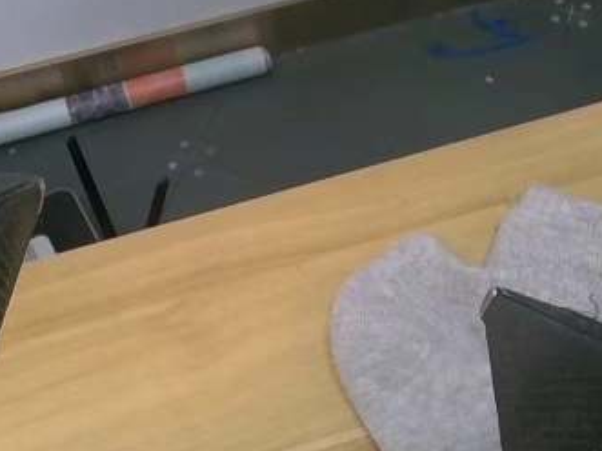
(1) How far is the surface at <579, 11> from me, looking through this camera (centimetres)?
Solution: The surface at <579, 11> sits about 122.9 cm away.
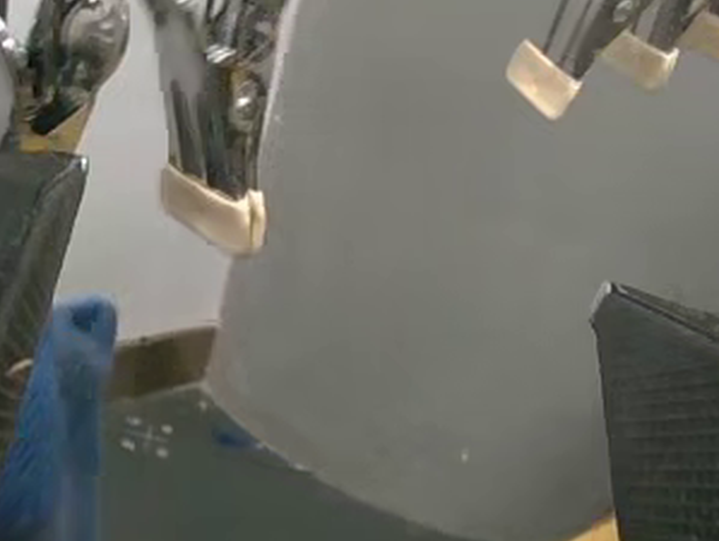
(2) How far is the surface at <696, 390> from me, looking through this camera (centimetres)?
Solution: The surface at <696, 390> sits about 8.8 cm away.
